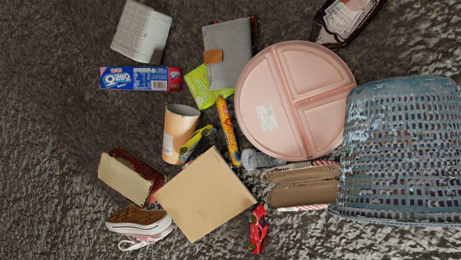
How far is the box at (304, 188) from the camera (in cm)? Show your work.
Endpoints: (261, 178), (339, 172)
Actual size ≈ 15.0 cm
Size in the image = √((339 - 261)² + (178 - 172)²) = 78 px
Focal length ≈ 330 px
Distance = focal length · actual size / size in the image = 330 · 15.0 / 78 = 63.5 cm
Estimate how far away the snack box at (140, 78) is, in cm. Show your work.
Endpoints: (99, 78), (182, 78)
Actual size ≈ 19.6 cm
Size in the image = 182 - 99 = 83 px
Distance = focal length · actual size / size in the image = 330 · 19.6 / 83 = 77.9 cm
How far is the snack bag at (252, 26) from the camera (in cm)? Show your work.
Endpoints: (210, 24), (256, 16)
Actual size ≈ 9.6 cm
Size in the image = √((256 - 210)² + (24 - 16)²) = 47 px
Distance = focal length · actual size / size in the image = 330 · 9.6 / 47 = 67.4 cm
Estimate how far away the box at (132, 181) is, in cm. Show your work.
Endpoints: (99, 162), (156, 200)
Actual size ≈ 17.2 cm
Size in the image = √((156 - 99)² + (200 - 162)²) = 69 px
Distance = focal length · actual size / size in the image = 330 · 17.2 / 69 = 82.3 cm
